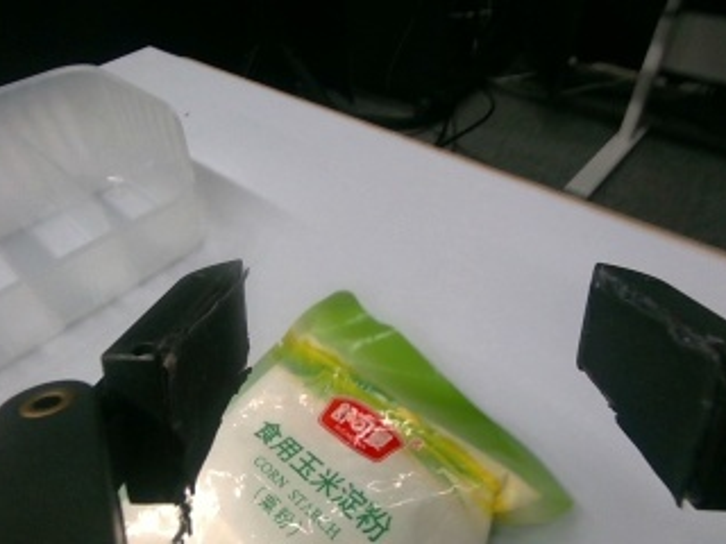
### Tell me how far into the scene point 579,209 sits, measured from the camera. Give it in inches. Tell me briefly.
The photo places point 579,209 at a depth of 14 in.

### Can the camera see the bag right now? (yes/no)
Yes

### Guess how far point 722,164 is from the lens. Give it in inches. Tell me briefly.
Point 722,164 lies at roughly 58 in from the camera.

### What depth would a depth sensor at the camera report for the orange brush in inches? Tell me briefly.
I can't see the orange brush here.

### Does this frame include the bin? (yes/no)
Yes

